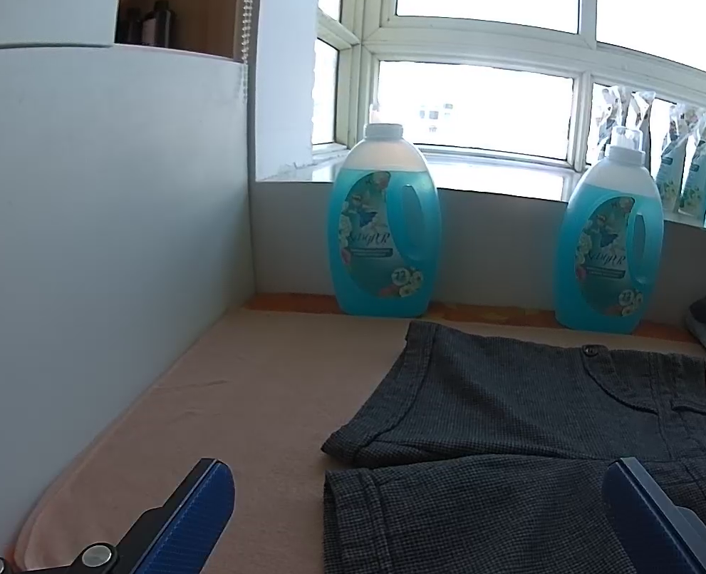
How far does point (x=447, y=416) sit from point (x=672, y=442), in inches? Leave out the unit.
9.0
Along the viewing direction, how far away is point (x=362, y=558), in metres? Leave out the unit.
0.238
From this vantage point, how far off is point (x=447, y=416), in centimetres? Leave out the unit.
39.7
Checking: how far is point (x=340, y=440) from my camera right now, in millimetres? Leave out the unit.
350
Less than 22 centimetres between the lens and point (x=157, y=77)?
No
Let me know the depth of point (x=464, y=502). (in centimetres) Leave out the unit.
26.8
